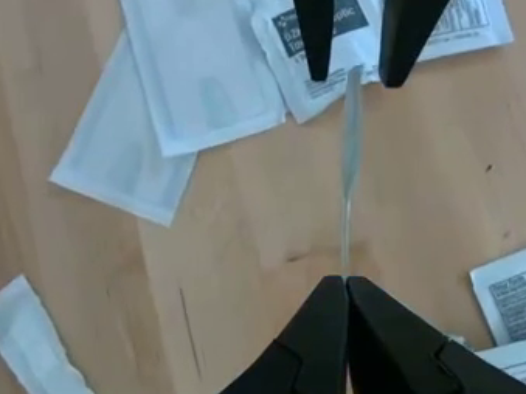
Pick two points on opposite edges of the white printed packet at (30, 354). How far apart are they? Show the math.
Real span ≈ 2.3 cm
Endpoints: (8, 367), (58, 338)
Apparent span = √((58 − 8)² + (367 − 338)²) = 58 px
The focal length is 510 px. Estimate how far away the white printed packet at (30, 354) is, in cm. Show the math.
Depth = focal length × real span ÷ apparent span = 510 × 2.3 ÷ 58 = 20.2 cm
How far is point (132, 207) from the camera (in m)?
0.209
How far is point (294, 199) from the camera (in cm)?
20.6
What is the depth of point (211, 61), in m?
0.218
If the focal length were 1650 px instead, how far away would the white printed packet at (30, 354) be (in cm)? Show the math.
Depth = focal length × real span ÷ apparent span = 1650 × 2.3 ÷ 58 = 65.4 cm
